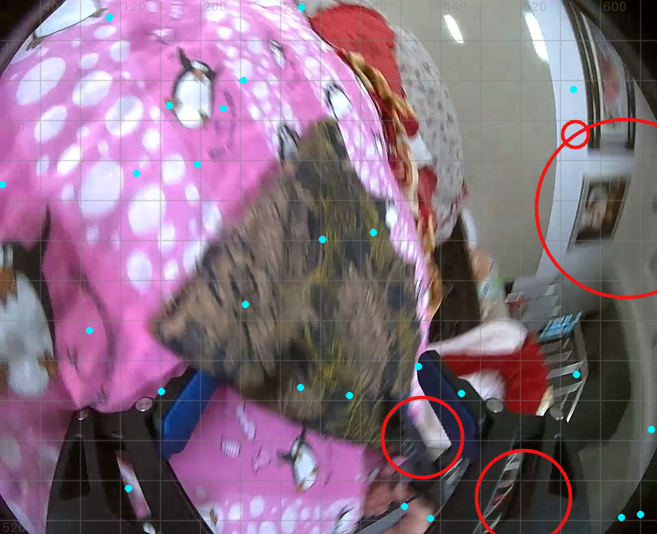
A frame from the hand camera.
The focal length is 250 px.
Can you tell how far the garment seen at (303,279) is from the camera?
16.7 cm.
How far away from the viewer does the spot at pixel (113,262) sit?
7.0 cm.
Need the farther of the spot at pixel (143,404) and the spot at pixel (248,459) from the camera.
The spot at pixel (248,459).
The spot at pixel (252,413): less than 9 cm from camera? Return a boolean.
False
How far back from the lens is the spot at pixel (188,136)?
10.1 cm.
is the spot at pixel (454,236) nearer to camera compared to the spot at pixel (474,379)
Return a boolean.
False
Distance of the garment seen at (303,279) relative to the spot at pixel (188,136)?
11.3 cm.
